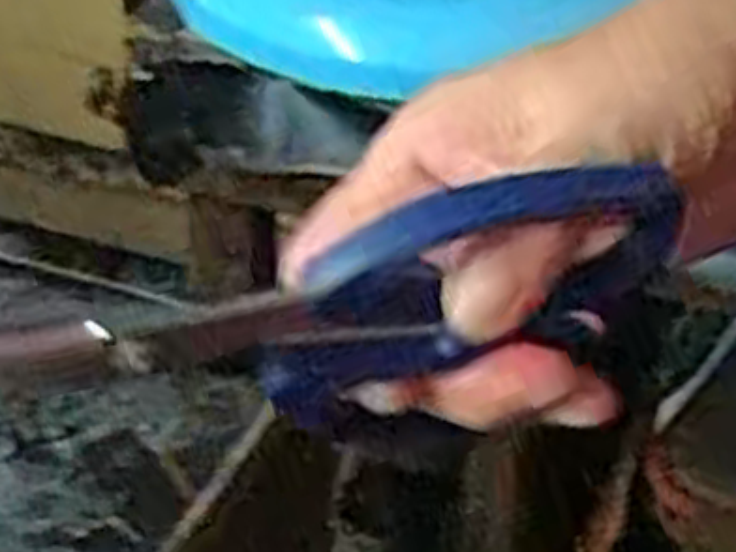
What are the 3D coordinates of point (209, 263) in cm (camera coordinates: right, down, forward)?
(-9.2, -0.7, 79.4)

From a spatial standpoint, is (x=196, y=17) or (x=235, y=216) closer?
(x=196, y=17)

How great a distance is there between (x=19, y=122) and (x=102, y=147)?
68mm

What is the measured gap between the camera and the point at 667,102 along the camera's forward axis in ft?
0.938

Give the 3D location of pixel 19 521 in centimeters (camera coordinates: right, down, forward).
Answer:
(-7.9, 5.6, 30.4)

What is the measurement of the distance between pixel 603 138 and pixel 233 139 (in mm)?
446

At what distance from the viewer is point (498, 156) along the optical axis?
296 mm

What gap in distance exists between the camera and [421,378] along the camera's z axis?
290mm

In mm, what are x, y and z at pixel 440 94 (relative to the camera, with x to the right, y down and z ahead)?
(15, -40, 309)

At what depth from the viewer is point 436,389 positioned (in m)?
0.291

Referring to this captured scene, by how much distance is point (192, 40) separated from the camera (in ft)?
2.296

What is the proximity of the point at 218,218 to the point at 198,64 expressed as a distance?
0.097 m

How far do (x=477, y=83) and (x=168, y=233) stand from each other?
0.753m

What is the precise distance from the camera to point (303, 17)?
25.85 inches

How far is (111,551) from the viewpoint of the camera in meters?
0.298

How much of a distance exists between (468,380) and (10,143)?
800mm

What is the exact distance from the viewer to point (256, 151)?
0.676m

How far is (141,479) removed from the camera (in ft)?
1.040

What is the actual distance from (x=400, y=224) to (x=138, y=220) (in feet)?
2.621
